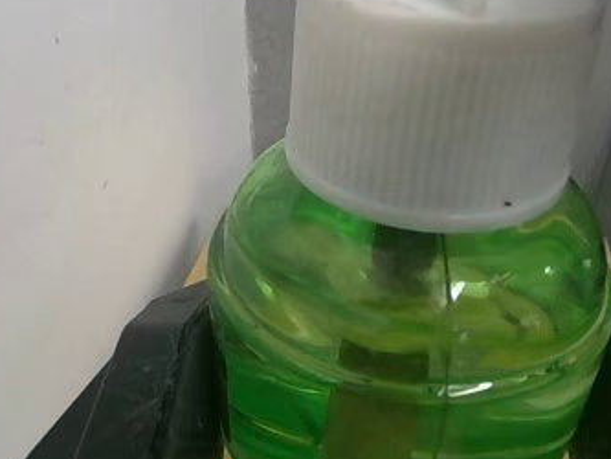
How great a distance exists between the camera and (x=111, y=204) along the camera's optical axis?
1.371 ft

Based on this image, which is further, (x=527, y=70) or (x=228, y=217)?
(x=228, y=217)

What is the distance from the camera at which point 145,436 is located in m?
0.063

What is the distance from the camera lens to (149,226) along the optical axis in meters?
0.482

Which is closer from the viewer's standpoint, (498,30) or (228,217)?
(498,30)

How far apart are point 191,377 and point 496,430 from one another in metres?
0.030

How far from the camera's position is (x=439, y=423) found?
67 mm

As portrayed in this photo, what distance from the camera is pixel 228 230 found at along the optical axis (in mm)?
76

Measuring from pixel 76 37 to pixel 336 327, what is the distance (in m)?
0.333

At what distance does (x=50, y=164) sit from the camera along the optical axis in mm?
344

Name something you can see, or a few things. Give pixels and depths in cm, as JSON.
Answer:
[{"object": "green liquid bottle", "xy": [411, 349], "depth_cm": 6.5}]

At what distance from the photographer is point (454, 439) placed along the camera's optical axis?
6.9 centimetres

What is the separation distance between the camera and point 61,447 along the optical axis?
6.5 centimetres

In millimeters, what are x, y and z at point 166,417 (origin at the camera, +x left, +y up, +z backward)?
(12, -16, -64)

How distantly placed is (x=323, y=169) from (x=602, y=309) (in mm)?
31

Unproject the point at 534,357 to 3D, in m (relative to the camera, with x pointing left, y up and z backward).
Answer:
(-0.021, -0.012, -0.067)

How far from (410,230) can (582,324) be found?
1.9 cm
